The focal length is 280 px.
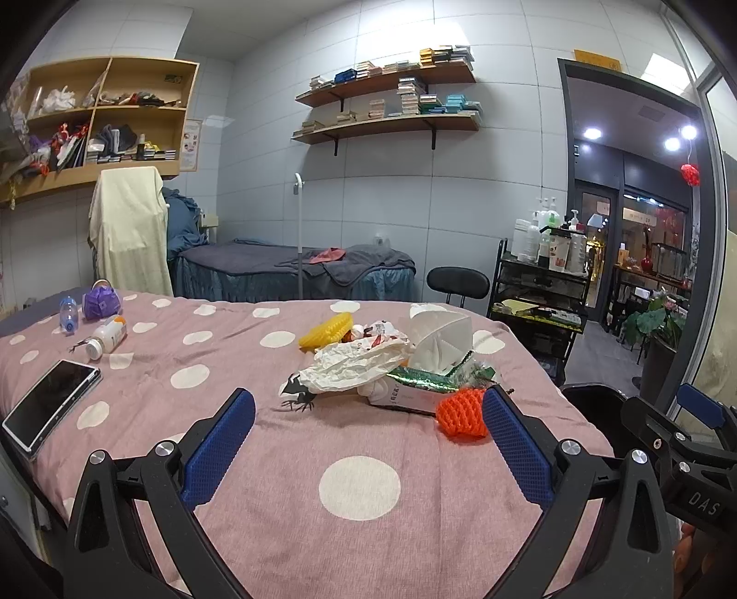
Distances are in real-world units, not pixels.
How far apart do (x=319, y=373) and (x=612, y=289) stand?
4.612 meters

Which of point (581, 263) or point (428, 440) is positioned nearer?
point (428, 440)

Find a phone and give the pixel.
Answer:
(51, 406)

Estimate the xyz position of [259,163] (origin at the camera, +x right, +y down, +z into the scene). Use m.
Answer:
(-0.963, -1.270, 2.098)

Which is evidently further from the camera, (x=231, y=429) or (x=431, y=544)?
(x=431, y=544)

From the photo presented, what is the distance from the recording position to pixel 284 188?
1.997 metres

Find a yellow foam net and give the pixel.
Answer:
(327, 330)

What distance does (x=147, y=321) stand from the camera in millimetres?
577

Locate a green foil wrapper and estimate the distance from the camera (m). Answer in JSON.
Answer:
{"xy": [424, 380], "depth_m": 0.334}

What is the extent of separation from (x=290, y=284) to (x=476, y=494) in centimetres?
104.6

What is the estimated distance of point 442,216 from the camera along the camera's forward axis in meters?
1.427

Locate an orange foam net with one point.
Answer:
[461,413]

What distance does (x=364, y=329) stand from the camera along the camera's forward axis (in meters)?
0.480

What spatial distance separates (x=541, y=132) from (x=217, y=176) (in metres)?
2.959

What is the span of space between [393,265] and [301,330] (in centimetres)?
78.6

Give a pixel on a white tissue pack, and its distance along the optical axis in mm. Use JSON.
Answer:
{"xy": [440, 337], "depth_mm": 387}

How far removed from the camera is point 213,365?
40.8cm

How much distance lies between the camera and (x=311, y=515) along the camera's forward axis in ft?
0.563

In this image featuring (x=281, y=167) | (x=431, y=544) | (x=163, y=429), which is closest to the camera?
(x=431, y=544)

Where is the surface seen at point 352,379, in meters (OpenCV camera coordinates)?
(-0.019, 0.075, 0.299)

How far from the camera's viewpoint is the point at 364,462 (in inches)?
8.99

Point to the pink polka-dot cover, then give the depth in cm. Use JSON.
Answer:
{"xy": [359, 489], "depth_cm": 19.9}

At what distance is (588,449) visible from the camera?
0.662 feet
